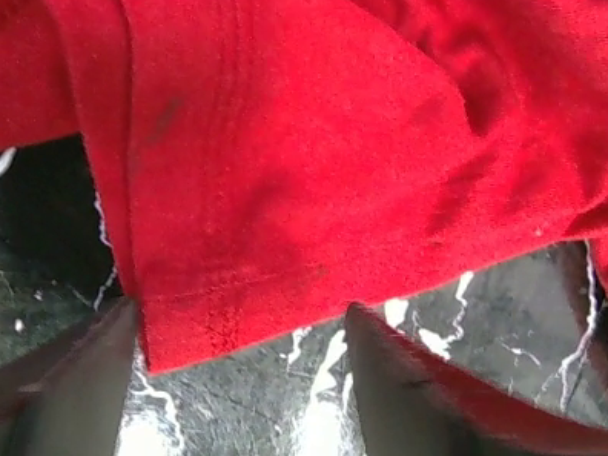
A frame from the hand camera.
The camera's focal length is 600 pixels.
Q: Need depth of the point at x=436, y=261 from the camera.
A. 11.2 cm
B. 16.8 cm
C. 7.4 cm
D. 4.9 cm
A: B
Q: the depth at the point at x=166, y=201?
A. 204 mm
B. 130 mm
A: B
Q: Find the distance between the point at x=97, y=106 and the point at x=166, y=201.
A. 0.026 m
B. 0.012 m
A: A
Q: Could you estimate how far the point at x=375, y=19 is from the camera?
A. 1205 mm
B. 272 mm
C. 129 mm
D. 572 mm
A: C
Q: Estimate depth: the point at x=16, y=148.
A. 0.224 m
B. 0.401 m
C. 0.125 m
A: C
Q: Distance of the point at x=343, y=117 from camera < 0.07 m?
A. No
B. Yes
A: A
